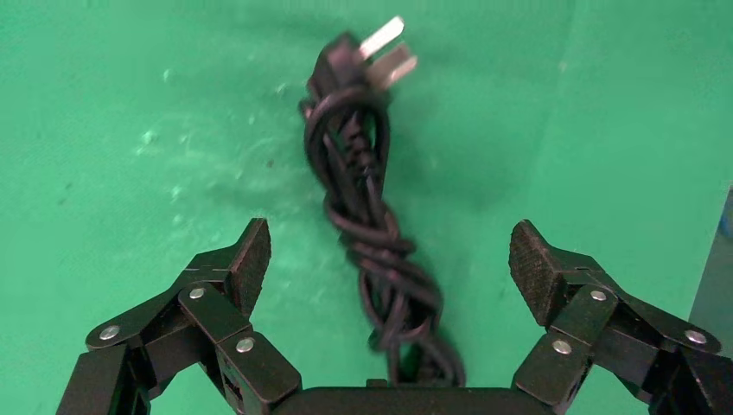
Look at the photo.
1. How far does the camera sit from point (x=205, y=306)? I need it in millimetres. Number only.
99
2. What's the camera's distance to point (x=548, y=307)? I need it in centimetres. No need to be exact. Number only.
12
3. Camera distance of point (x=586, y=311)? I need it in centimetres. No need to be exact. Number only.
10
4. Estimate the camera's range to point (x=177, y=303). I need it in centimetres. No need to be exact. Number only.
11
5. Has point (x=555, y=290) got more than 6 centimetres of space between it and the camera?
yes
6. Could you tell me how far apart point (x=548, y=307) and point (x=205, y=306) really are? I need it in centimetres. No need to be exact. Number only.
11
